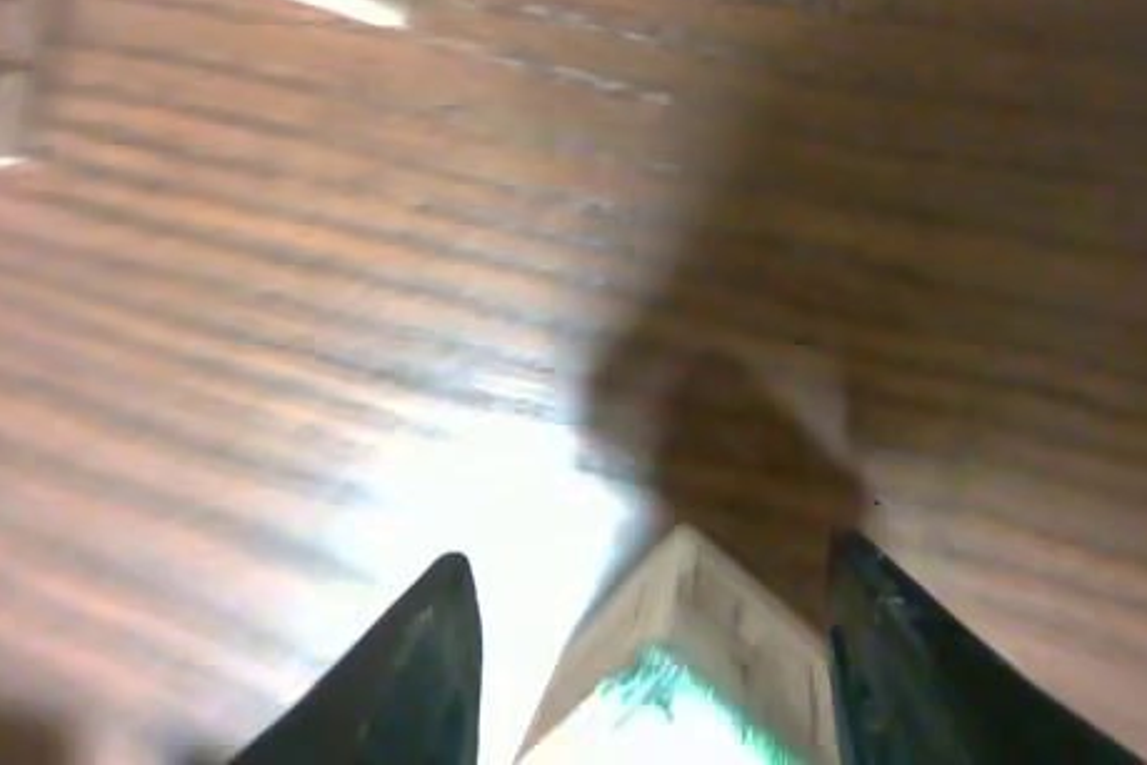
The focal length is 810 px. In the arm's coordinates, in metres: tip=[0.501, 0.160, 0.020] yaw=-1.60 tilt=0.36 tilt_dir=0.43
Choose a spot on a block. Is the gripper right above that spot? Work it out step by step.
Block: at (680, 663)
Going straight down, the gripper lands at: (631, 594)
Error right in the picture ~ 0.007 m
Error up in the picture ~ -0.003 m
Picture right, in the arm's axes = (cos(yaw), sin(yaw)) = (cos(-1.60), sin(-1.60)) = (-0.029, -1.000)
Picture up, in the arm's axes = (-sin(yaw), cos(yaw)) = (1.000, -0.029)
Move = error right * picture right + error up * picture up = 0.007 * (-0.029, -1.000) + (-0.003) * (1.000, -0.029) = (-0.003, -0.007) m
New position = tip + move = (0.501, 0.160) + (-0.003, -0.007) = (0.498, 0.153) m
Length of the move = sqrt((-0.003)**2 + (-0.007)**2) = 0.008 m
Lined up (within 0.02 m)? 0.008 < 0.02, so yes
